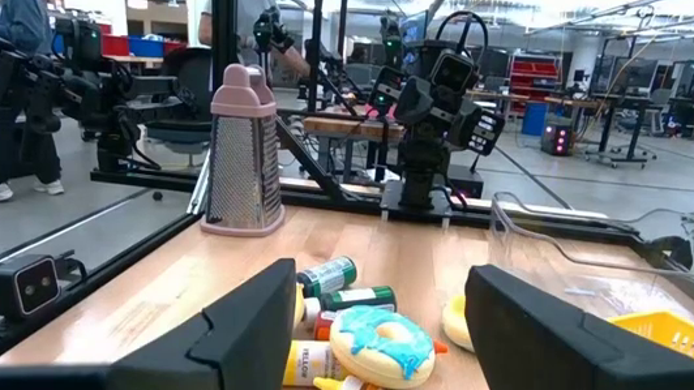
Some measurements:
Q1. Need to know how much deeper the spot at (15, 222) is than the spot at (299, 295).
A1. 2.254 m

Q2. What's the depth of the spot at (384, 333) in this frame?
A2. 0.317 m

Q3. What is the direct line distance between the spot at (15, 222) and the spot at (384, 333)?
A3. 3.192 m

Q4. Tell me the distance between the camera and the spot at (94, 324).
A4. 0.396 m

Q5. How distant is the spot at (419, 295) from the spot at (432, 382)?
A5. 0.154 m

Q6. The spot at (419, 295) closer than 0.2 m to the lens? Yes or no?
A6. no

